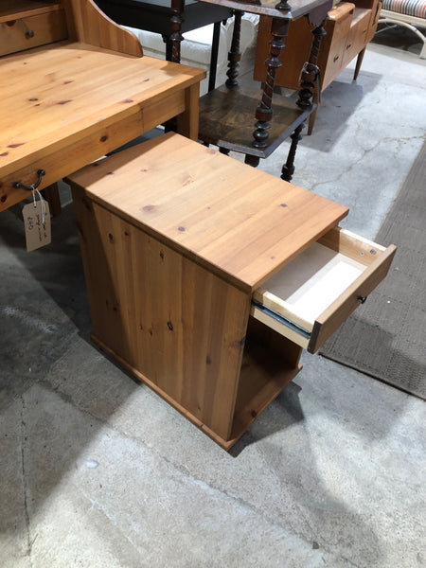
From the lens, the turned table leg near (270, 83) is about 2.1 m away.
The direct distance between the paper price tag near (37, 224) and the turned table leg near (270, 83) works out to 0.8 m.
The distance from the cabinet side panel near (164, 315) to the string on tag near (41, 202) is 0.4 m.
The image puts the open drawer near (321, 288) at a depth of 1.7 m.
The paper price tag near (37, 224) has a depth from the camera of 1.7 m.
